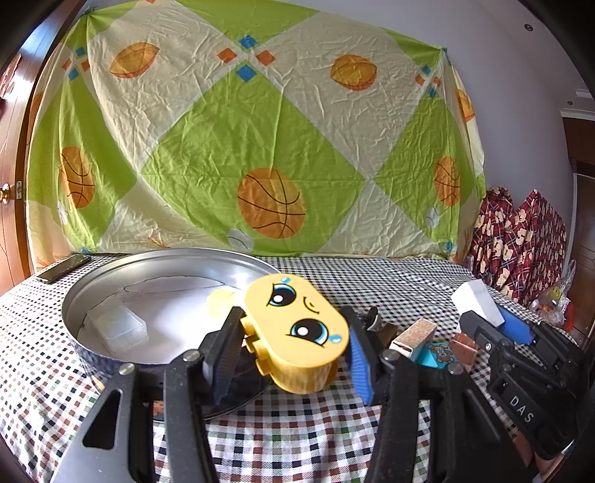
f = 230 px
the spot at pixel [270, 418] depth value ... 15.0 centimeters
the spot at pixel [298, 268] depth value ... 49.8 centimeters
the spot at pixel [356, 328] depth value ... 9.6 centimeters
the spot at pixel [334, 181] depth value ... 51.3 centimeters
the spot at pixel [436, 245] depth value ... 62.1 centimeters
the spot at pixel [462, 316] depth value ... 13.7 centimeters
